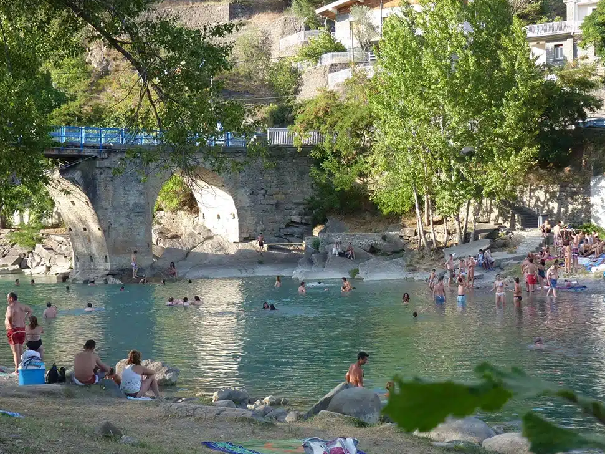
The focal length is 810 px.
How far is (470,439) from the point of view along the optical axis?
31.0 ft

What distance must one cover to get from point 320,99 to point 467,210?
34.5 ft

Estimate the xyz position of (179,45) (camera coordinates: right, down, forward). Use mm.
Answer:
(-1649, -2428, 10868)

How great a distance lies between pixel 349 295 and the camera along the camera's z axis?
26.4m

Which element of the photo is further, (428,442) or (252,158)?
(252,158)

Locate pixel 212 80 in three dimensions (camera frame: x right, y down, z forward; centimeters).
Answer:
(-129, -208, 1158)

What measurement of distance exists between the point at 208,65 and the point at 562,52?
40.6 meters

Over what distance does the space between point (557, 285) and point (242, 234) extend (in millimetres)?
17821

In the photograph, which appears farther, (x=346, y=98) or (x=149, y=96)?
(x=346, y=98)

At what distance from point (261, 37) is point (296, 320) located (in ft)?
138

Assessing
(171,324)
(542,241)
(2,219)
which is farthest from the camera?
(2,219)

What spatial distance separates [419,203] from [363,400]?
25.2 meters

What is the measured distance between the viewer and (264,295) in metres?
27.2

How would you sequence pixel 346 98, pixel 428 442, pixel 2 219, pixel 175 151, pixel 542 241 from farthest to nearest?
pixel 2 219
pixel 346 98
pixel 542 241
pixel 175 151
pixel 428 442

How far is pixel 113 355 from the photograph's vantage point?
1689cm

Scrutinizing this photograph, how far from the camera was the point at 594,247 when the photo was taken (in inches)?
1124

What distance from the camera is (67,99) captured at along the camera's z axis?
151 ft

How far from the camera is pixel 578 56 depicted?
45406 mm

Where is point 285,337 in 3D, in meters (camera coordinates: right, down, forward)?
(-0.41, 2.56, 18.92)

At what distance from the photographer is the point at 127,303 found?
26461 mm

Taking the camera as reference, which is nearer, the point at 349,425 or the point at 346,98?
the point at 349,425

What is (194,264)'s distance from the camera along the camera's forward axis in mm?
36314

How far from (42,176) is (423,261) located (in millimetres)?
20512
